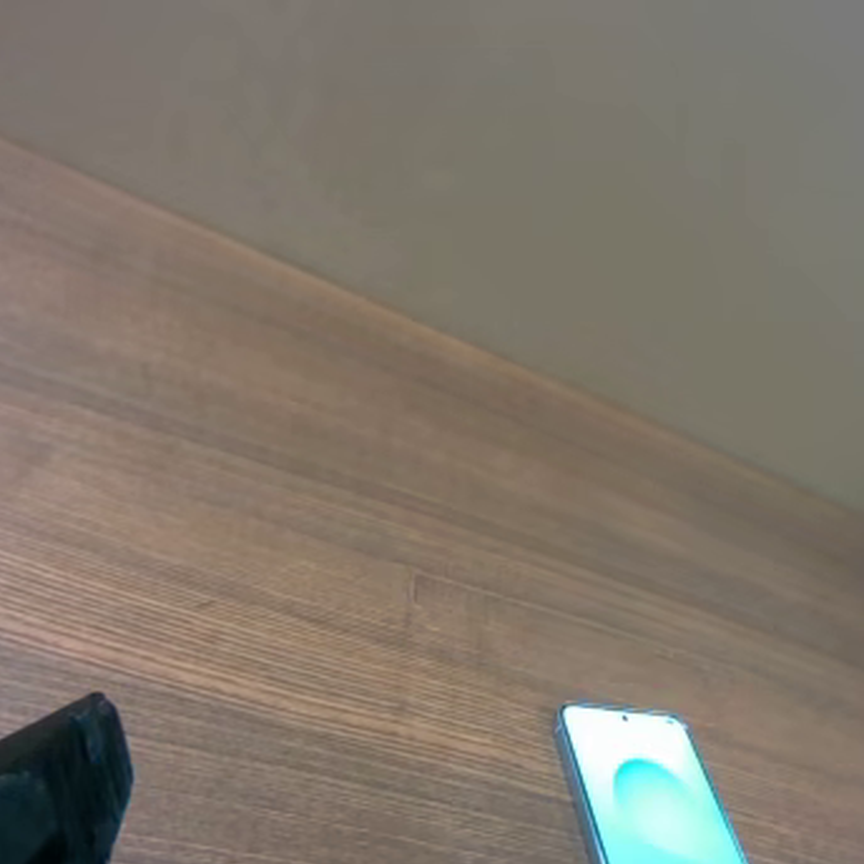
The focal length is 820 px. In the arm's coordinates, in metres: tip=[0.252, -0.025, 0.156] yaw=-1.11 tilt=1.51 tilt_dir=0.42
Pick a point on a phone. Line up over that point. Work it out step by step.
Phone: at (664, 845)
Spot straight below the gripper: below the picture
Offset right in the picture ≈ 0.145 m
Offset up in the picture ≈ 0.131 m
Picture right, in the arm's axes = (cos(yaw), sin(yaw)) = (cos(-1.11), sin(-1.11)) = (0.445, -0.896)
Picture up, in the arm's axes = (-sin(yaw), cos(yaw)) = (0.896, 0.445)
Move = offset right * picture right + offset up * picture up = 0.145 * (0.445, -0.896) + 0.131 * (0.896, 0.445) = (0.182, -0.072) m
Goal = tip + move = (0.252, -0.025) + (0.182, -0.072) = (0.434, -0.097) m
Distance to move = sqrt(0.182^2 + (-0.072)^2) = 0.196 m
Lined up already (within 0.02 m)? 0.196 >= 0.02, so no
